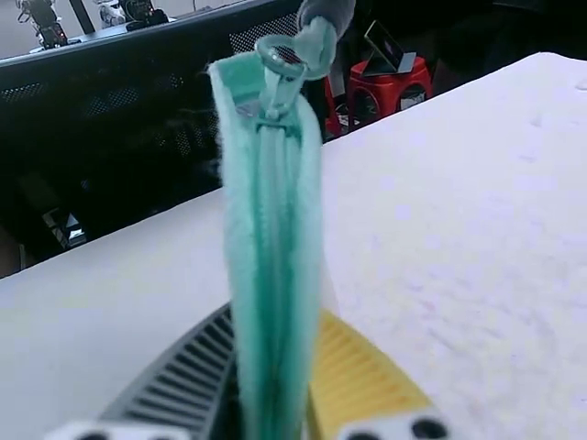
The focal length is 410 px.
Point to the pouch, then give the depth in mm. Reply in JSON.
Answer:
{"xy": [271, 274], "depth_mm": 106}

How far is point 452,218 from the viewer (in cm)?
37.9

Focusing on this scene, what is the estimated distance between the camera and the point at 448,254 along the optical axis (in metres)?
0.345

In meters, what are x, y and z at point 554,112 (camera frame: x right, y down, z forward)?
(0.305, -0.130, 0.486)

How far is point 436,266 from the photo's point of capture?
338mm

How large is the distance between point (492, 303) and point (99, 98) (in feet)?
1.584

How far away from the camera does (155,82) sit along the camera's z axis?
0.512 meters

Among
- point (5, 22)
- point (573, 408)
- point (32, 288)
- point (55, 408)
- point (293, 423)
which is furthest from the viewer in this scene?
point (5, 22)

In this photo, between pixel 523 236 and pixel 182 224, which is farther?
pixel 182 224

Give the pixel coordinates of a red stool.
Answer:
(389, 78)

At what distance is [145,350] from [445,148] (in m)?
0.376

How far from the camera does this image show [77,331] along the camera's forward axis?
0.373 m

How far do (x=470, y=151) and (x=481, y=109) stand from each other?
0.108 meters

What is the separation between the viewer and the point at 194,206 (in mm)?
500

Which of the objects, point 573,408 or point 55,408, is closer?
point 573,408

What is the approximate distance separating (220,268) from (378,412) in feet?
1.062

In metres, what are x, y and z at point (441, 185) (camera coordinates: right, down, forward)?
(0.151, -0.038, 0.422)

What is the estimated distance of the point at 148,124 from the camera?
1.820 ft

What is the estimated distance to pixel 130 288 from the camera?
40.5cm
